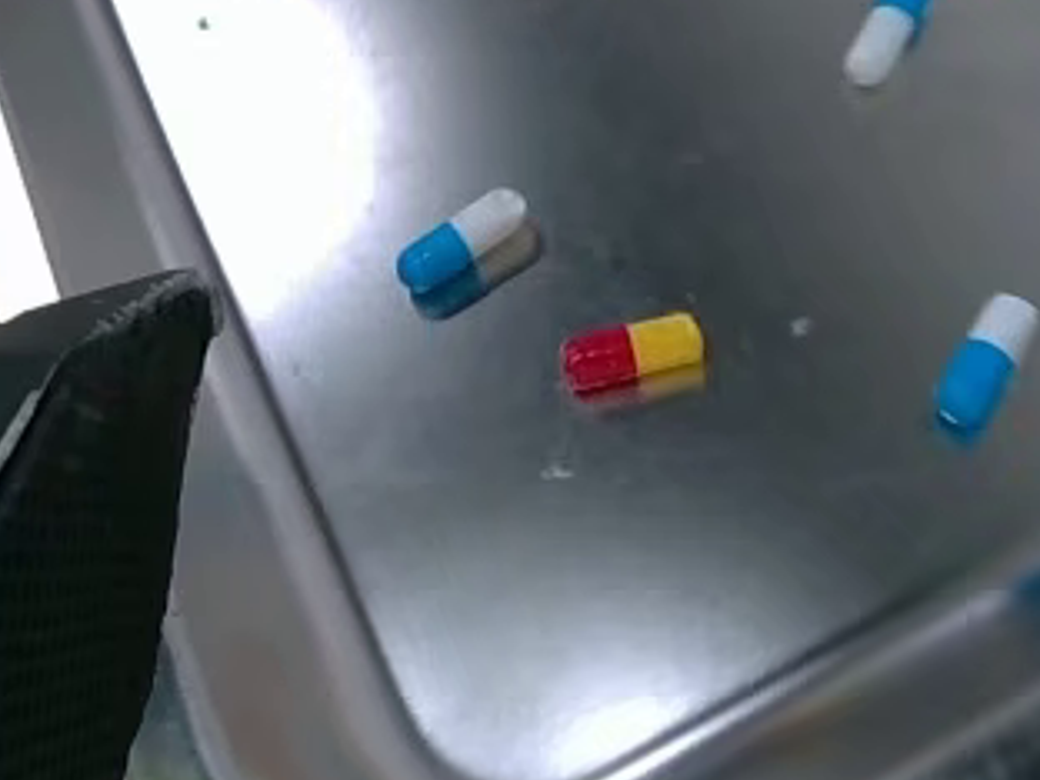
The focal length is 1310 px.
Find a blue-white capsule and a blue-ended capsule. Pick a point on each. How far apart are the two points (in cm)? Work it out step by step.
Blue-white capsule: pixel (491, 218), depth ≈ 19.6 cm
Blue-ended capsule: pixel (891, 25), depth ≈ 20.5 cm
Difference in the image plane ≈ 7.0 cm
Depth difference = 20.5 - 19.6 = 0.9 cm
Total distance = sqrt(difference in the image plane^2 + depth difference^2) = sqrt(7.0^2 + 0.9^2) = 7.1 cm
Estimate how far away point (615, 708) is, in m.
0.160
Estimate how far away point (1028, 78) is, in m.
0.202
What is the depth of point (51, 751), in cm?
7.0
